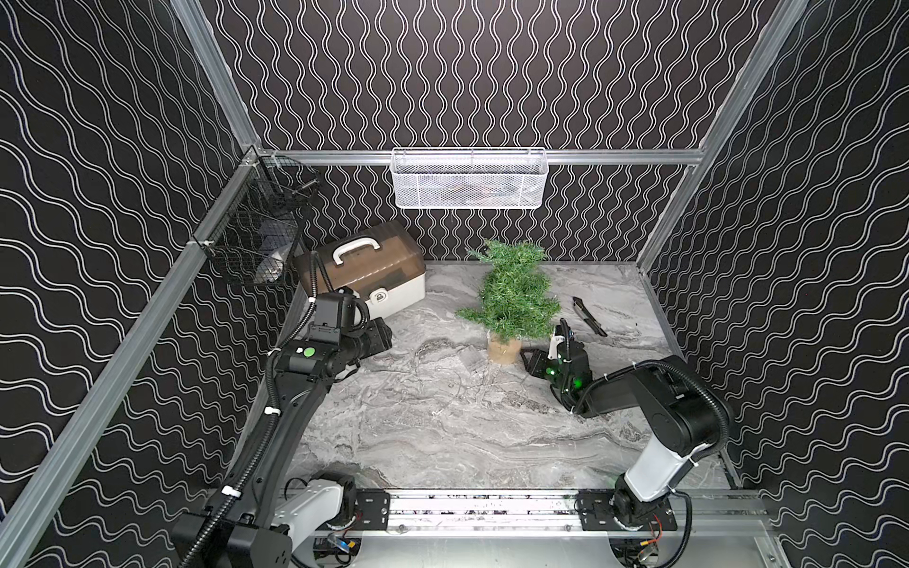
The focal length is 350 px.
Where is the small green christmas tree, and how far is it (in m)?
(516, 303), 0.761 m
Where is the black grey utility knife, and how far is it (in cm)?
(580, 309), 108.7 cm
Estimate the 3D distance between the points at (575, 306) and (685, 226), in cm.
40.2
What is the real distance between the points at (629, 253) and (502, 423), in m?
0.77
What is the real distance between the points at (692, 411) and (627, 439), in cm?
41.5
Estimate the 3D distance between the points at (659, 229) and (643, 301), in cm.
23.4
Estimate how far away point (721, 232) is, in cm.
89.3
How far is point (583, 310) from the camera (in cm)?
108.8
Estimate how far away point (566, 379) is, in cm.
77.4
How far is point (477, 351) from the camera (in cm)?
100.4
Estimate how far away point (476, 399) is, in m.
0.92
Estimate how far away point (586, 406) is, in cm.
72.5
